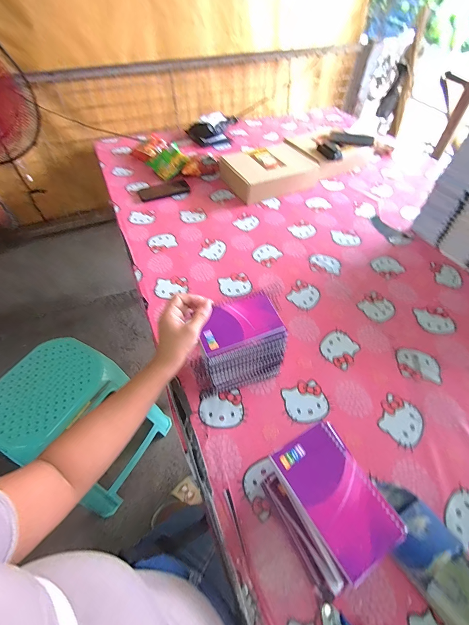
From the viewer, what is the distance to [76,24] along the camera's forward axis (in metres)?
0.985

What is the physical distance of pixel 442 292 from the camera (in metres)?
0.707

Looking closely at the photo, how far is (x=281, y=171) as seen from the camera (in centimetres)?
92.1

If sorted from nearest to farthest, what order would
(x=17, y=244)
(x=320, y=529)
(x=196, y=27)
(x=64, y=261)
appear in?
1. (x=320, y=529)
2. (x=196, y=27)
3. (x=17, y=244)
4. (x=64, y=261)

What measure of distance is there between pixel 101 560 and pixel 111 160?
123.6cm

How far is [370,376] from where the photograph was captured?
55.9 cm

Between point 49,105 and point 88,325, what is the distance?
3.717ft

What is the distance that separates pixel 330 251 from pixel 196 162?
1.923 feet

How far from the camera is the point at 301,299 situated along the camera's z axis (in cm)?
68.4

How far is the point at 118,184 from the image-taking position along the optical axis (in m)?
0.982

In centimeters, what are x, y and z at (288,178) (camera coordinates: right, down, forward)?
(17.1, -42.6, 91.7)

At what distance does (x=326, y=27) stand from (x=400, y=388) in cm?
195.4

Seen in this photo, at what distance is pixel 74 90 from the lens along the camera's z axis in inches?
43.41

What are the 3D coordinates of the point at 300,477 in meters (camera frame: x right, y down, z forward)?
(0.074, 0.185, 0.324)

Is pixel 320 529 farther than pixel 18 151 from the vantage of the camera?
No

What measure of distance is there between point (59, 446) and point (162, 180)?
0.897m

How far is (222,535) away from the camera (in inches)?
15.75

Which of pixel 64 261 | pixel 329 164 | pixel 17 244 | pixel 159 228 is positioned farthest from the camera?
pixel 64 261

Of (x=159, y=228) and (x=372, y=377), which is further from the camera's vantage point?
(x=159, y=228)

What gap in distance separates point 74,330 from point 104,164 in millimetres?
1089

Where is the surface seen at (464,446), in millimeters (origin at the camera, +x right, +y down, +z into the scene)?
(384, 225, 482)

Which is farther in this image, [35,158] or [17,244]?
[17,244]

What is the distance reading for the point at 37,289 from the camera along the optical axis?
1.610 m
